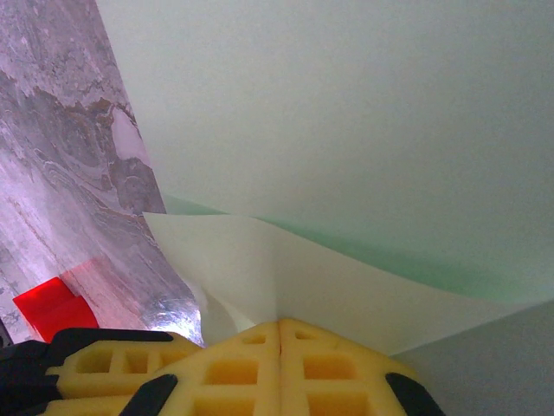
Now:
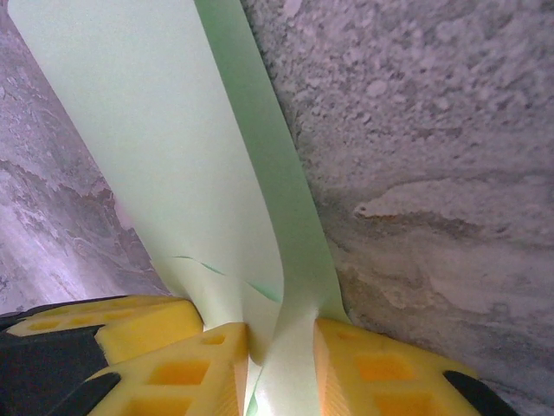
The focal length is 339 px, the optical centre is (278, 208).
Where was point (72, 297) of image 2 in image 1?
[32, 231]
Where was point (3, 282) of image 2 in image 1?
out of view
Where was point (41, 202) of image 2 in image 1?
[5, 110]
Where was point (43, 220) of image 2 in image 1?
[6, 134]
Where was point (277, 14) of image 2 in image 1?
out of view
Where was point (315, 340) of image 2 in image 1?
moved
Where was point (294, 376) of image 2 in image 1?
hidden
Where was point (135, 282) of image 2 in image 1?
[121, 228]
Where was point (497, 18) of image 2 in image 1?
out of view
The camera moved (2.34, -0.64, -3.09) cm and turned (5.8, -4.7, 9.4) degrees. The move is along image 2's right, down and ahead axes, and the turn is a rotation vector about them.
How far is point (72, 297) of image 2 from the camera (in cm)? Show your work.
Match in image 1: (32, 231)
Lens distortion: small
Corrected for the turn = (32, 231) rotated by (-5.8, 4.7, -9.4) degrees = (78, 300)
Shift in x = 78 - 72 = 6 px, too small to triangulate
Depth: about 30.1 cm
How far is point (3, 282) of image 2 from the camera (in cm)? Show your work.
Match in image 1: out of view, so can't triangulate
Depth: about 56.9 cm
